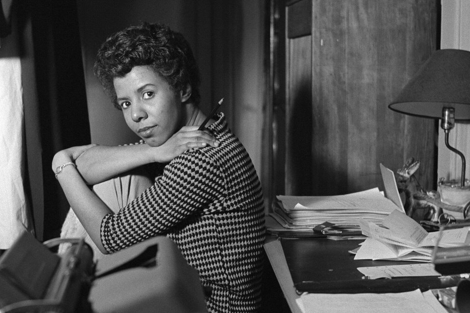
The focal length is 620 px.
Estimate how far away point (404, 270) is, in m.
1.493
